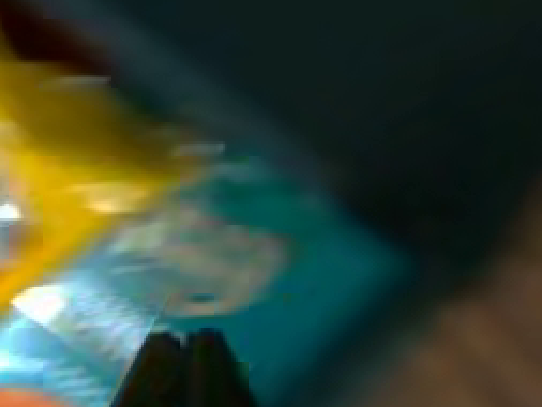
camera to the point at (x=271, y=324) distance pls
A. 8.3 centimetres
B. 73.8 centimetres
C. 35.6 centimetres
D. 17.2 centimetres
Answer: D
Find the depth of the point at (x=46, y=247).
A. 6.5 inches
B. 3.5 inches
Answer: A
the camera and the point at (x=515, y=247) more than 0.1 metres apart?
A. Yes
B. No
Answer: A
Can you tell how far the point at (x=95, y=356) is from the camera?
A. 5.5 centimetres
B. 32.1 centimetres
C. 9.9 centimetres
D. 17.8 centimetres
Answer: D
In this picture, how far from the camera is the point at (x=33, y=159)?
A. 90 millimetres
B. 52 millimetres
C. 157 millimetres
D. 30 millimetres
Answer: C
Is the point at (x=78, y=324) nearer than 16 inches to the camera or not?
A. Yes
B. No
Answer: A
